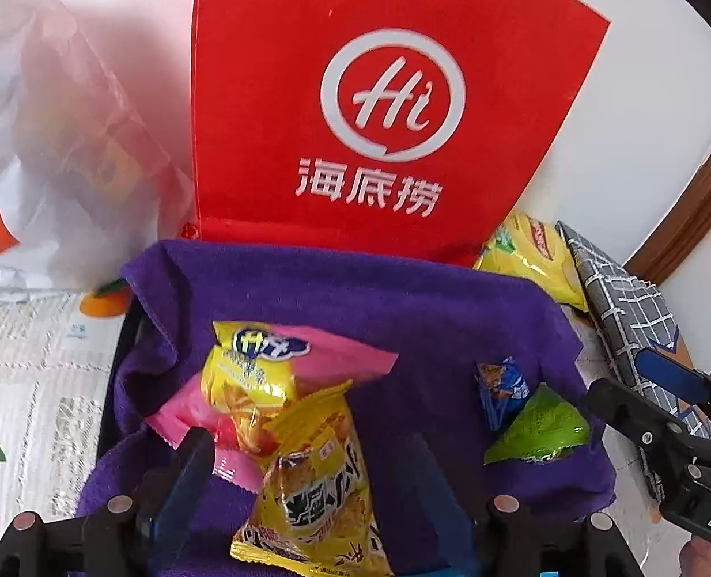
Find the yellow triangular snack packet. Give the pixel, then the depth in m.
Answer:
(318,495), 0.096 m

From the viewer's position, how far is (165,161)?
23.1cm

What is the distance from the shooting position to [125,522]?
0.053 metres

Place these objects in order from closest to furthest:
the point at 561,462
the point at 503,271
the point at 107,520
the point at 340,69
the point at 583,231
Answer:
the point at 107,520
the point at 340,69
the point at 561,462
the point at 503,271
the point at 583,231

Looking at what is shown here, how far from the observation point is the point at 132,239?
0.212 m

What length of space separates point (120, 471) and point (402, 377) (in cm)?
18.4

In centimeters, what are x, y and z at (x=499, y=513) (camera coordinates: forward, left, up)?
(6.5, -3.5, -5.0)

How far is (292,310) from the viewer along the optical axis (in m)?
0.250

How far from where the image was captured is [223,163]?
199 millimetres

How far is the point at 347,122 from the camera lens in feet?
0.631

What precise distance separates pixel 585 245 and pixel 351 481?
0.482 meters

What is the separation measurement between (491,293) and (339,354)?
19.1 cm

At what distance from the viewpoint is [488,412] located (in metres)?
0.222

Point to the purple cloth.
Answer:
(434,321)

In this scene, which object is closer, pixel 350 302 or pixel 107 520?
pixel 107 520

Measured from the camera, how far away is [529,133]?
200 millimetres

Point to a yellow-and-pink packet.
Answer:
(254, 374)

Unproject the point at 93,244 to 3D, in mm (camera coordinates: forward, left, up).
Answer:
(186, 169, 36)

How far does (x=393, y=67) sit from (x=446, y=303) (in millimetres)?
189

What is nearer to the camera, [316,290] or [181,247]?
[181,247]
